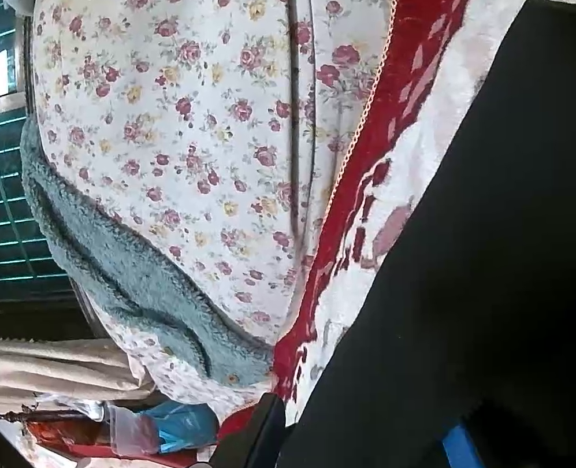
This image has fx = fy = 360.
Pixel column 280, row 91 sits 35 cm from the camera.
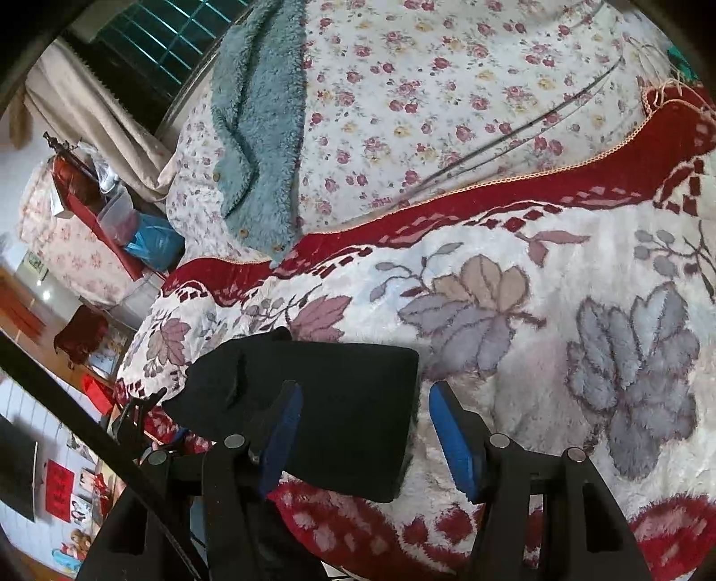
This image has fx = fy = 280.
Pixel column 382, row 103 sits 36 cm from the camera.
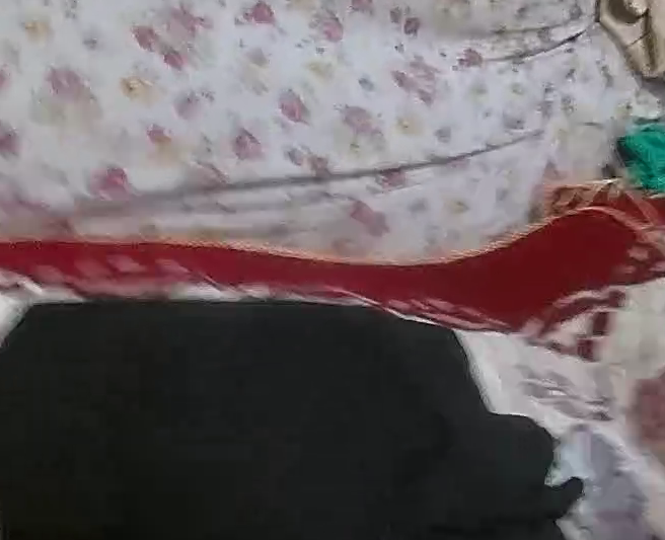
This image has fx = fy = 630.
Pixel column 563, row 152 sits 70 cm from the camera.
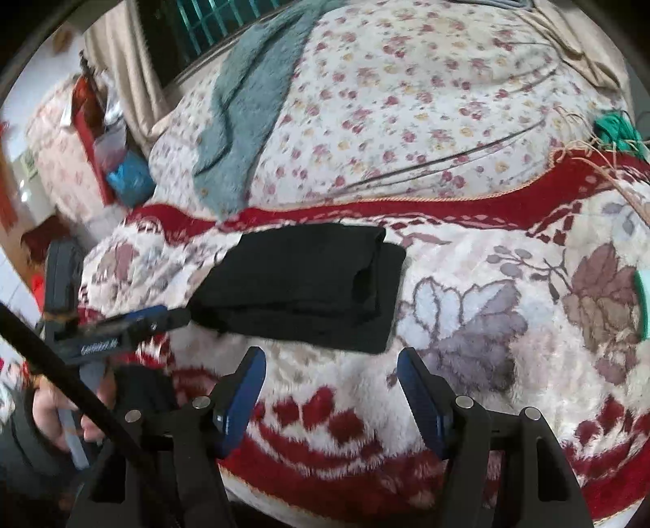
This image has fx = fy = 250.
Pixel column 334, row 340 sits 21 cm from the camera.
